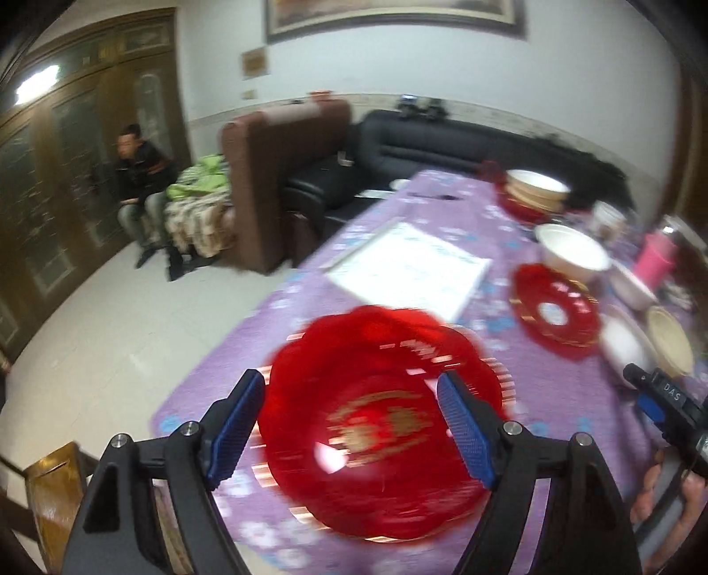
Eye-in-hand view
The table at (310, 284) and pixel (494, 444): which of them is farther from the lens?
the table at (310, 284)
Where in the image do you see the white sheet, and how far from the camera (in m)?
(411, 267), 0.40 m
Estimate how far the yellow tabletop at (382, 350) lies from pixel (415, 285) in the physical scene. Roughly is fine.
no yellow tabletop in view
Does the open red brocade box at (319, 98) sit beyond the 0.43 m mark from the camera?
no open red brocade box visible
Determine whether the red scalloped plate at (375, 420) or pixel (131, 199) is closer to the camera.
the red scalloped plate at (375, 420)
